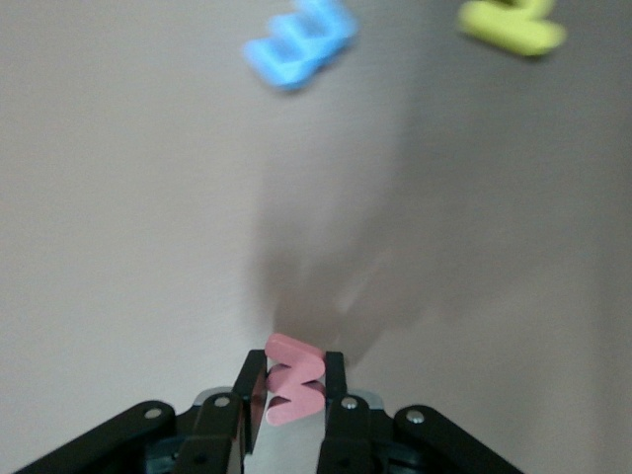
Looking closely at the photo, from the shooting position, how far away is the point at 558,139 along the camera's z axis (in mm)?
151

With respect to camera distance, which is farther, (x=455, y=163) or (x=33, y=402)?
(x=33, y=402)

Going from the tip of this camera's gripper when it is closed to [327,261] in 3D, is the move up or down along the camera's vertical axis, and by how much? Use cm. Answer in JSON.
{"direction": "up", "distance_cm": 5.3}

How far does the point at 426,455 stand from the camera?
0.324ft

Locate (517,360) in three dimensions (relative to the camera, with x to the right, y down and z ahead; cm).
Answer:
(8.4, 5.1, 16.1)

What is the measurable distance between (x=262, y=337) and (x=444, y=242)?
0.091 metres

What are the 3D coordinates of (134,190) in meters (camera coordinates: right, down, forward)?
(-0.085, -0.024, 0.176)

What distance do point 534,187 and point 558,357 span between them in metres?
0.072

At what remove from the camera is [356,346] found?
170 mm

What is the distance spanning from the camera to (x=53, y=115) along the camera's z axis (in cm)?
17.8

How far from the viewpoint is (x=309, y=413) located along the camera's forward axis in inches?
6.13

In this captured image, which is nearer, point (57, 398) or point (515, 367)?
point (515, 367)

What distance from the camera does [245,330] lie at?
17.6cm

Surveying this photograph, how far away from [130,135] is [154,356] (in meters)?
0.104

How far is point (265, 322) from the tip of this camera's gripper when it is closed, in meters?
0.031

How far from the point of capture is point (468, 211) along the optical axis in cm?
15.8

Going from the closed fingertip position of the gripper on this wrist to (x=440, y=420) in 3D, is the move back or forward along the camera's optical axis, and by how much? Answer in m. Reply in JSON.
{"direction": "back", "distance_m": 0.055}

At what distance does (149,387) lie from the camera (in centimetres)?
18.5

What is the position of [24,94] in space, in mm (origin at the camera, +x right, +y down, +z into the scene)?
(-139, -69, 179)

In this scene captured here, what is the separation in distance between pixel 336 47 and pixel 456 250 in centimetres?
9.6

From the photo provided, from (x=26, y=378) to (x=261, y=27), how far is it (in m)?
0.206

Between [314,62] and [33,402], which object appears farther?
[33,402]

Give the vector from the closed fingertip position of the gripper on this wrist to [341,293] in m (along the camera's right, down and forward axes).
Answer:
(0.020, -0.039, 0.004)

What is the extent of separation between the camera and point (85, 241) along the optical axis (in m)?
0.182

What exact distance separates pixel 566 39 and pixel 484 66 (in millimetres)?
31
